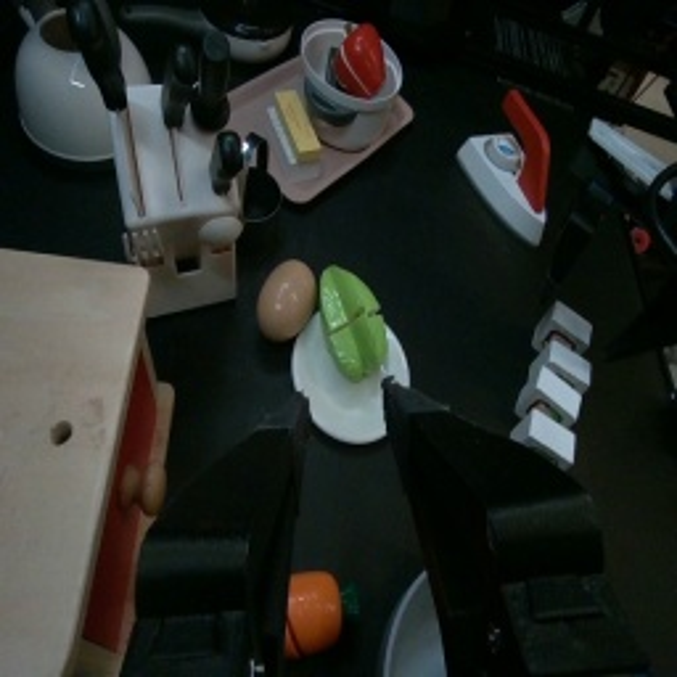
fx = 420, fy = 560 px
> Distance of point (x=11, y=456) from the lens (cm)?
17.5 cm
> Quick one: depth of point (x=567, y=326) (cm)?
38.3 cm
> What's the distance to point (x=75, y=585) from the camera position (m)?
0.160 m
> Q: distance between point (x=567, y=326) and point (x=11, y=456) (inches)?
16.2 in
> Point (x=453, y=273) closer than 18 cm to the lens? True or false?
false
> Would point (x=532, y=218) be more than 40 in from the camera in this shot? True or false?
false
